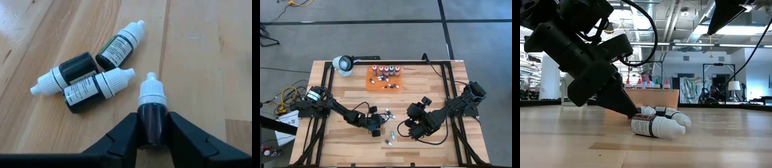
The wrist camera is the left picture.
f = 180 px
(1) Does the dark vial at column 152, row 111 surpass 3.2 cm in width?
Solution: no
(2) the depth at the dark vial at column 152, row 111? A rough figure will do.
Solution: Around 4 in.
